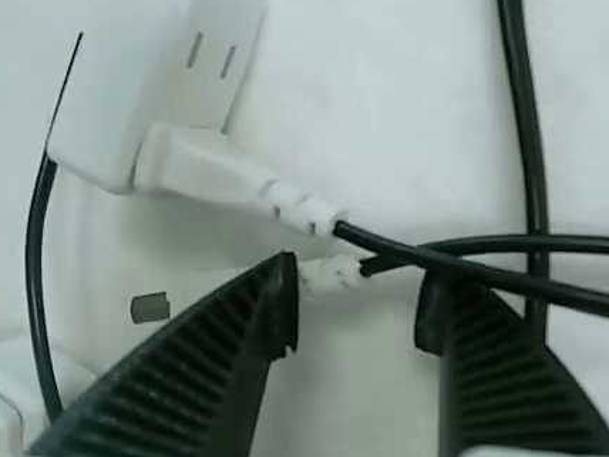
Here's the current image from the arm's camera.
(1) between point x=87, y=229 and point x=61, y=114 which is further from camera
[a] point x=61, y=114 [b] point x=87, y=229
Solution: [b]
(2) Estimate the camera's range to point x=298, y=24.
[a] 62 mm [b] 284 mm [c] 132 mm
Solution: [c]
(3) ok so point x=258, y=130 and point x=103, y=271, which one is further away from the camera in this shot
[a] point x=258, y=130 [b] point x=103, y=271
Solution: [b]
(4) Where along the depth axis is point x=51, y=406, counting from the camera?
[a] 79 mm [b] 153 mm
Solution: [b]
